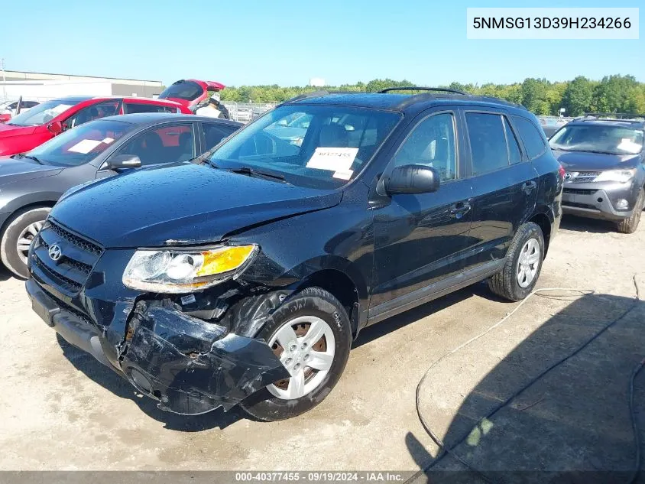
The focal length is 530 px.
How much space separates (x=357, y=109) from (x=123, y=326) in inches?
91.1

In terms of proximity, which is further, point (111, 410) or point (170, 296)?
point (111, 410)

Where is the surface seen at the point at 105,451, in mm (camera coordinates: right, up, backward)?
(-1164, -1121, -2856)

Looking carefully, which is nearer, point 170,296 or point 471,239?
point 170,296

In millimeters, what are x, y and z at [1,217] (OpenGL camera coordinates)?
(-2940, 224, -4881)

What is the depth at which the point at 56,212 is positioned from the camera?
3.31 m

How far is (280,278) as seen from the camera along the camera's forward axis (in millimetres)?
2860

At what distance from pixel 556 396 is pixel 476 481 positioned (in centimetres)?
116

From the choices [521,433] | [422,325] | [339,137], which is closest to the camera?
[521,433]

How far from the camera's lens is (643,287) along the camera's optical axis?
5.87 m

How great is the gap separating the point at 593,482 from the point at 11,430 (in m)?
3.18

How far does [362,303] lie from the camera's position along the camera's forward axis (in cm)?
346

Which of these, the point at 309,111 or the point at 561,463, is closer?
the point at 561,463

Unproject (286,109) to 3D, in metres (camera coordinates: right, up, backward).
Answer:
(-0.30, 1.11, -4.48)

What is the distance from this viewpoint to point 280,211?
9.84ft

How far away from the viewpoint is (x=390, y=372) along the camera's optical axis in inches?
150

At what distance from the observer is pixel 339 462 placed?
2.87 meters

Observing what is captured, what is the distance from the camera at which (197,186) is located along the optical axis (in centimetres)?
334

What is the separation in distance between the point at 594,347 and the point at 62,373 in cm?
405

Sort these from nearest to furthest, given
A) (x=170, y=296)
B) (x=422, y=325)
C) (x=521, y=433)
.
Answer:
(x=170, y=296) → (x=521, y=433) → (x=422, y=325)

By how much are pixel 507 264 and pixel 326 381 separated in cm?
246

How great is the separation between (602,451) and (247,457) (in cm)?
201

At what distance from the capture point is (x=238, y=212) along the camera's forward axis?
2909 mm
